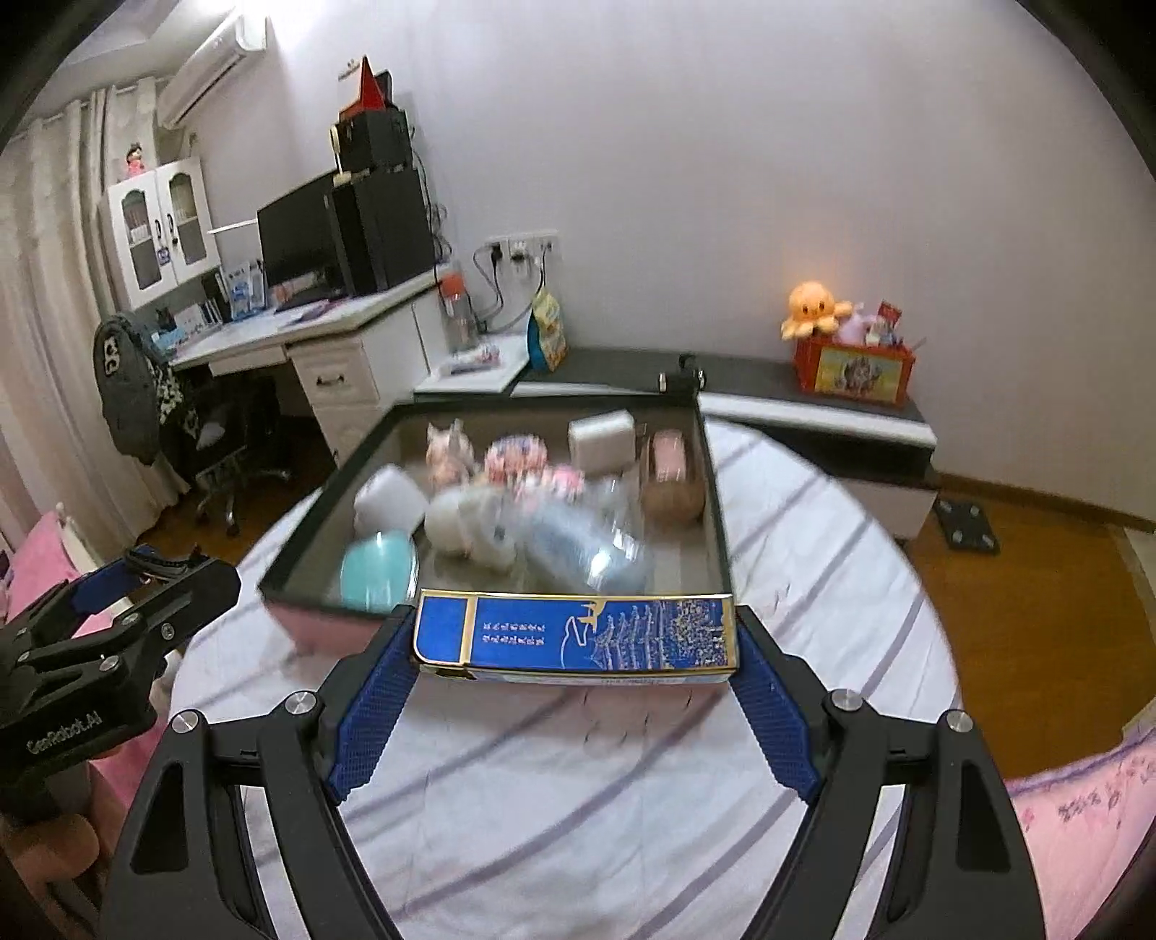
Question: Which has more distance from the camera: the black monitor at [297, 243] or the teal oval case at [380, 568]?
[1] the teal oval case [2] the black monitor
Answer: 2

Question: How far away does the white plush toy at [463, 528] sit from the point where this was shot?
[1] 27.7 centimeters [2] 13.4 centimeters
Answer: 1

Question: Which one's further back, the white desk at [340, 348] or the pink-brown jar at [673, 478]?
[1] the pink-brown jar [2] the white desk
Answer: 2

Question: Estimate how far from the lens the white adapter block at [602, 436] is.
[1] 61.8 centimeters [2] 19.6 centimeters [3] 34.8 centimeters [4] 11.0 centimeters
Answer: 3

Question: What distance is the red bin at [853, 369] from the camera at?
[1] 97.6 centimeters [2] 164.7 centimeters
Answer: 1

